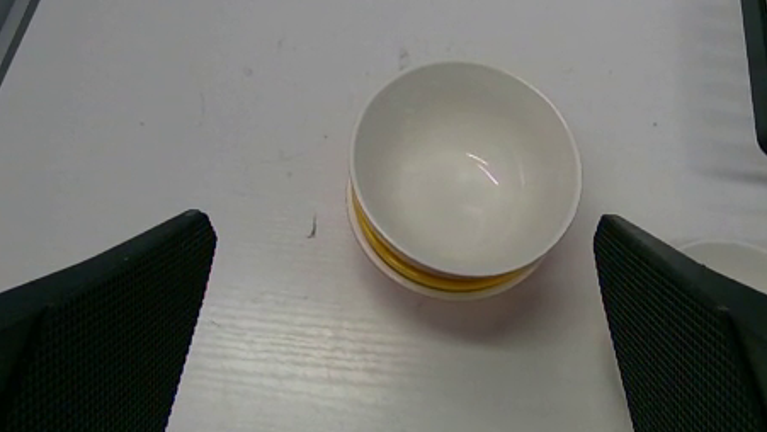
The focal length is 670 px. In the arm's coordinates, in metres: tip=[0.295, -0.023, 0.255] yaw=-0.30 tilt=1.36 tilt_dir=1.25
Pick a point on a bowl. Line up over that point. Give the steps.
Bowl: at (466, 164)
Spot straight below the gripper: (377, 383)
Offset right in the picture: about 0.042 m
Offset up in the picture: about 0.110 m
Picture right, in the arm's axes = (cos(yaw), sin(yaw)) = (cos(-0.30), sin(-0.30)) = (0.955, -0.296)
Picture up, in the arm's axes = (-sin(yaw), cos(yaw)) = (0.296, 0.955)
Move = offset right * picture right + offset up * picture up = 0.042 * (0.955, -0.296) + 0.110 * (0.296, 0.955) = (0.073, 0.093) m
Target = tip + move = (0.295, -0.023) + (0.073, 0.093) = (0.368, 0.070) m
Distance to move = sqrt(0.073^2 + 0.093^2) = 0.118 m
Lined up before the move (within 0.02 m)? 0.118 >= 0.02, so no
